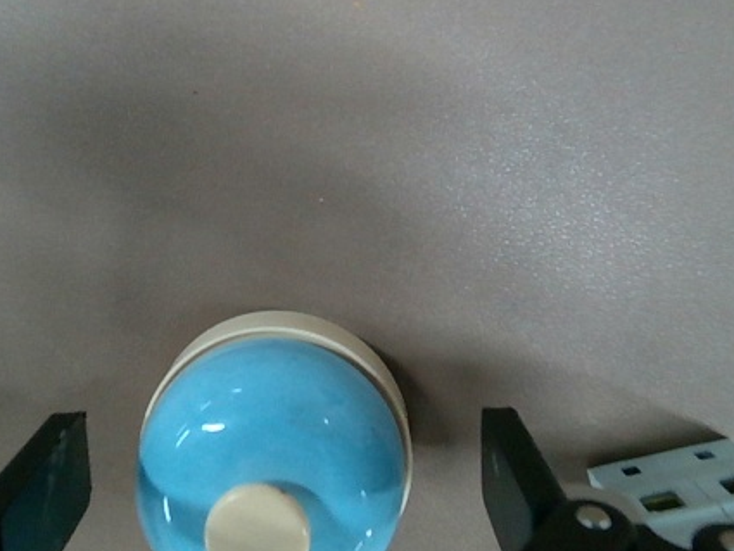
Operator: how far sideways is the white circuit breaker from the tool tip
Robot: Estimate: 90mm to the right.
